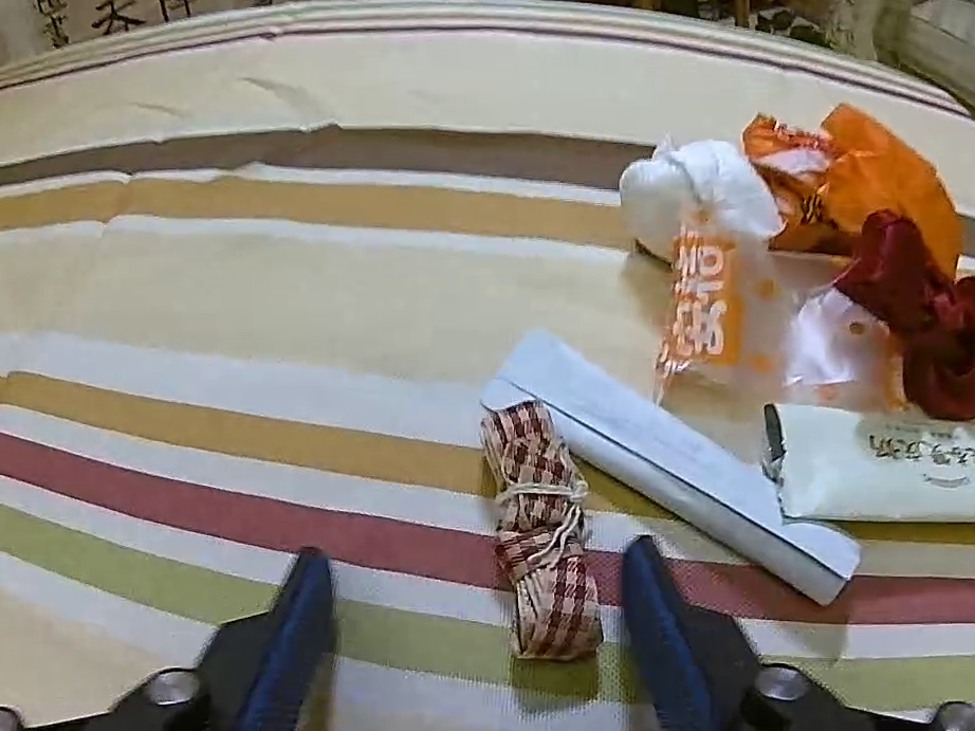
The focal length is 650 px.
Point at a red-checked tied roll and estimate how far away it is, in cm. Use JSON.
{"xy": [541, 530], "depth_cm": 12.4}
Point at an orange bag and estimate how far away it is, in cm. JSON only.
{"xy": [868, 186], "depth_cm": 15.4}
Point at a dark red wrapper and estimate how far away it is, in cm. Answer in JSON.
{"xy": [932, 324], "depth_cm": 12.9}
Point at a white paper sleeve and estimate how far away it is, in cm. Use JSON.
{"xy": [668, 467], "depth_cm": 13.3}
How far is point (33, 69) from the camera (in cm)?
36.6
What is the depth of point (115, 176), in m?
0.23
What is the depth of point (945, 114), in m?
0.27
